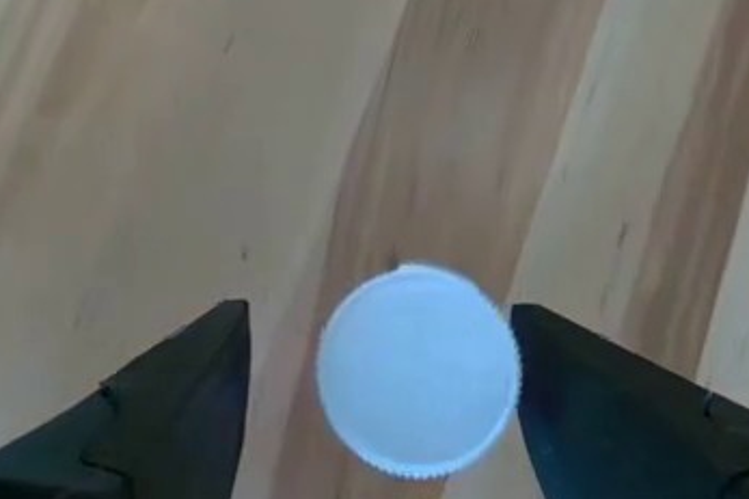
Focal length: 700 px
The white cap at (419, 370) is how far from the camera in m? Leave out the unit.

0.088

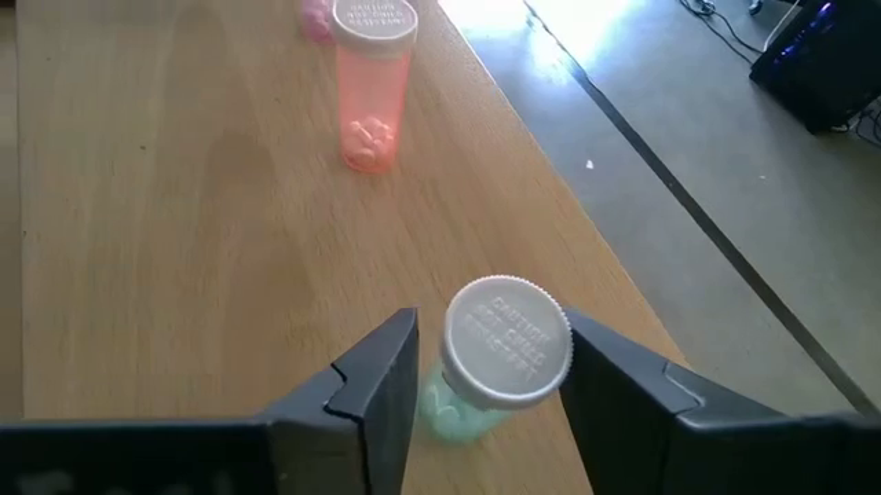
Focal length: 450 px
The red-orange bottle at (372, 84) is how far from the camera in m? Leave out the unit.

0.147

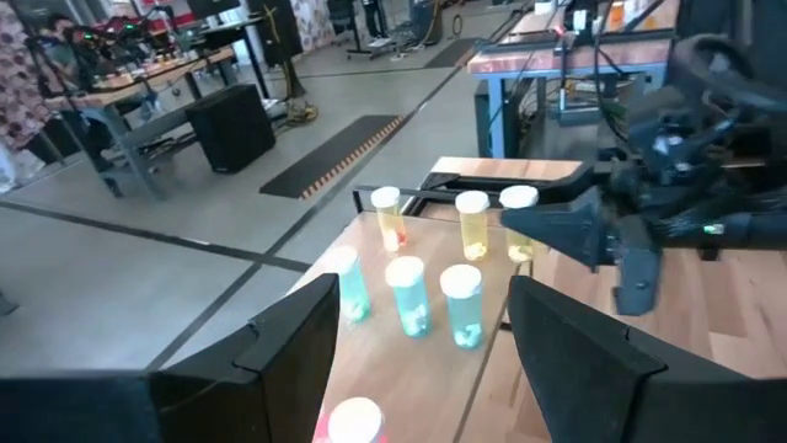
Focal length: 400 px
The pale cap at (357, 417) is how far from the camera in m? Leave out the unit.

0.198

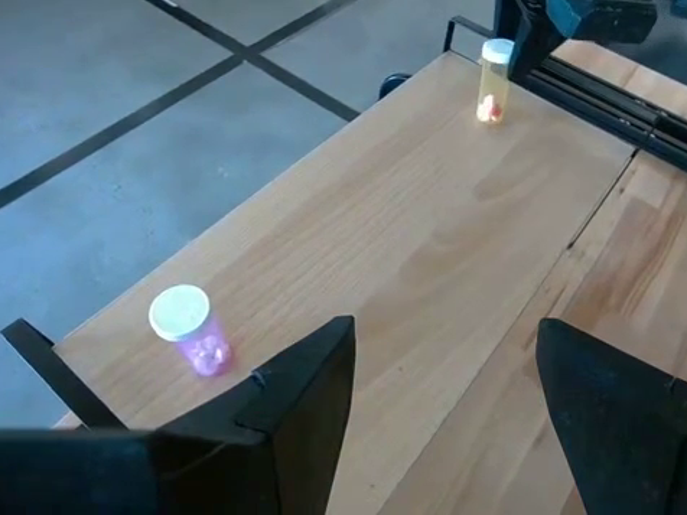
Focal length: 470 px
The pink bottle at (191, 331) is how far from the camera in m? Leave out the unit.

0.210

